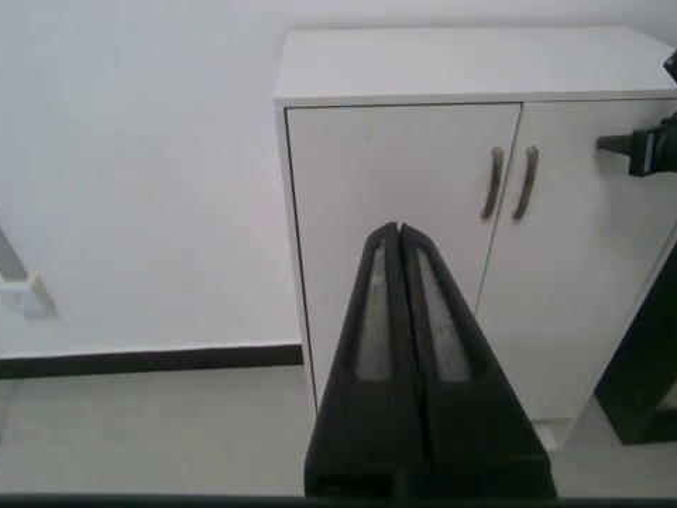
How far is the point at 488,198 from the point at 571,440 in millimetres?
661

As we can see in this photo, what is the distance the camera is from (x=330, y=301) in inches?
22.46

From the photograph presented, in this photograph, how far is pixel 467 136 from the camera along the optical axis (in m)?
0.45

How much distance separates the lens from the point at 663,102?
43.1 centimetres

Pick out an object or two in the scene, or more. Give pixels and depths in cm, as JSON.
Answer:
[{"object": "cabinet", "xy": [476, 64], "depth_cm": 48.1}]

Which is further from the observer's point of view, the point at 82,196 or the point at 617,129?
the point at 82,196

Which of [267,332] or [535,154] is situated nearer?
[535,154]

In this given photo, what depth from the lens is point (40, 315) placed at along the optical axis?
91.7cm

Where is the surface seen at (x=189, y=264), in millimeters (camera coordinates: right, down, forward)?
(-268, 19, 856)

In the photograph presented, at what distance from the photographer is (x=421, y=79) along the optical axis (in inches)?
17.54

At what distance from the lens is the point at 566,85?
0.43m

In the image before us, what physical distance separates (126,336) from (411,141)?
774mm

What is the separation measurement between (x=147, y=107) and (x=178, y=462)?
638 millimetres

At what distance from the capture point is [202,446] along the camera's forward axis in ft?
2.98

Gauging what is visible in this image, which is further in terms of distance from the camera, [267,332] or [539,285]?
[267,332]

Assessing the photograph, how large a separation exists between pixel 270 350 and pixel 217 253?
0.885 ft

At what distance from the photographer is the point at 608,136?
0.45m

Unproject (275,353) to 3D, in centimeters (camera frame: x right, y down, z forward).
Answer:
(-13.3, 21.4, 100.7)
